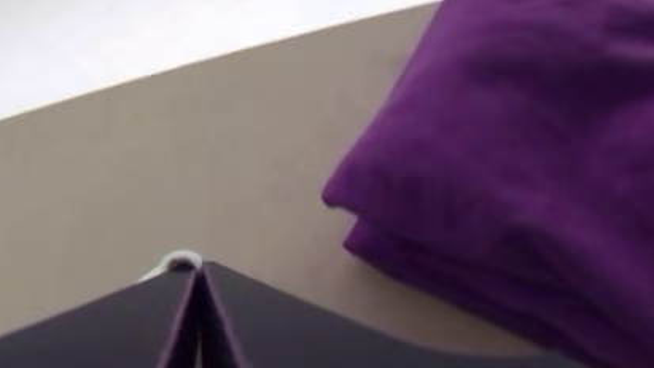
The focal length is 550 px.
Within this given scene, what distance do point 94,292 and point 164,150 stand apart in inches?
3.51

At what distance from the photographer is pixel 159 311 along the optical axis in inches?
2.75

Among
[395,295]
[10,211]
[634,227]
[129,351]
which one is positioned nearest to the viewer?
[129,351]

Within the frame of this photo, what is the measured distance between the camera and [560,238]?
6.57 inches

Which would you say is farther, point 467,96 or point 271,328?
point 467,96

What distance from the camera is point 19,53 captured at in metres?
0.368

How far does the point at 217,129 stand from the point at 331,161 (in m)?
0.069

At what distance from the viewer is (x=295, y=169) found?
0.919ft

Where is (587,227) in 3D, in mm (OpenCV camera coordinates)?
(88, 16, 168)

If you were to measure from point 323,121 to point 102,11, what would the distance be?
195 millimetres

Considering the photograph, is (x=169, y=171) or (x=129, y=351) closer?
(x=129, y=351)

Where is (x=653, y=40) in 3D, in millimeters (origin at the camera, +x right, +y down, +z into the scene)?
(125, -48, 172)

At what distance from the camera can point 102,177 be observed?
29.7 cm

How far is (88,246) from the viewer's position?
0.912 ft

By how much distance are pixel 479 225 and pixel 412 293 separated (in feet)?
0.239

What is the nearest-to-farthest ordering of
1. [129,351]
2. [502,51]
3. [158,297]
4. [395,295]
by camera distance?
1. [129,351]
2. [158,297]
3. [502,51]
4. [395,295]

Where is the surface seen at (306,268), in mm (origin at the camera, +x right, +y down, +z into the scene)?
(-9, 40, 256)

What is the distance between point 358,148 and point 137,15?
243 mm

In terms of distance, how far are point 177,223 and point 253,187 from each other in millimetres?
44

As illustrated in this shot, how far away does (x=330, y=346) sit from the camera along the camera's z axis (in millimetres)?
60

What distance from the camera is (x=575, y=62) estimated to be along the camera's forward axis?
178 mm

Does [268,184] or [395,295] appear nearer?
[395,295]

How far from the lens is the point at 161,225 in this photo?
0.278 m
